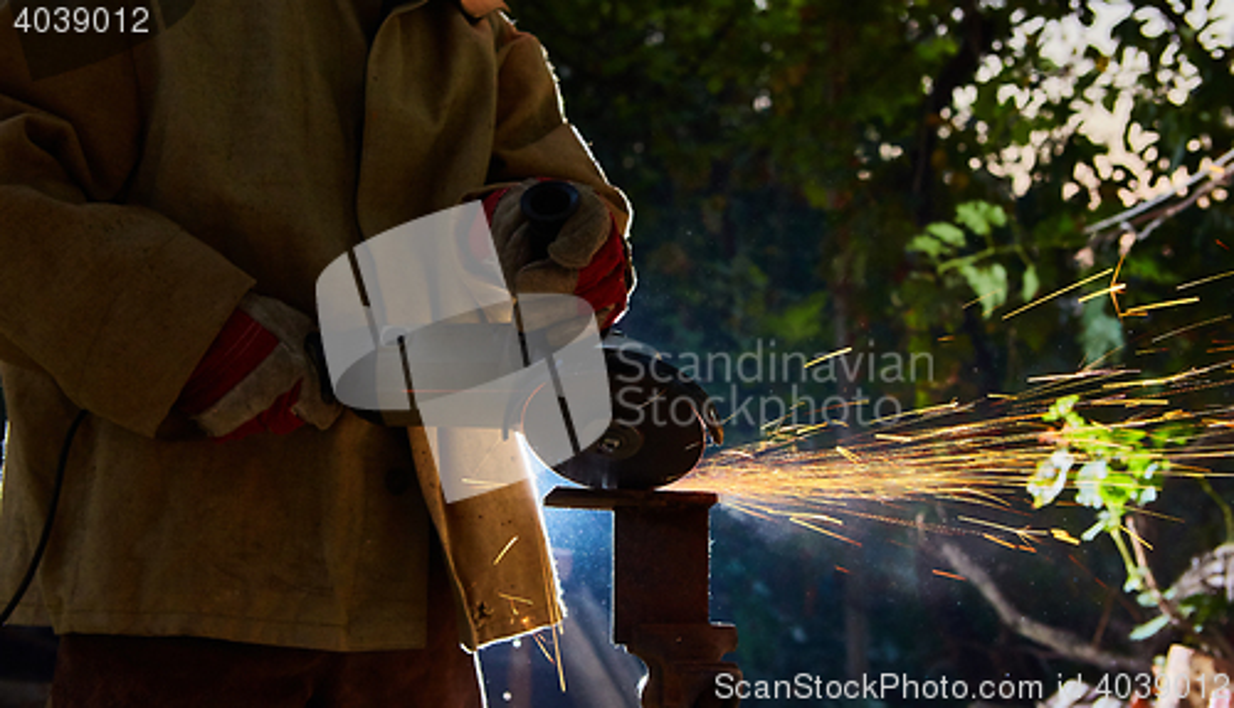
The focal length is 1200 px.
Range to the red and white glove at (257, 376)? Looks like 36.8 inches.
Range to the cutting disc? Looks like 41.4 inches.
Range to the angle grinder? Looks like 39.9 inches.
Range to the spot at (354, 112)? Looks like 43.7 inches.
Range to the spot at (457, 272)? Looks like 44.0 inches.
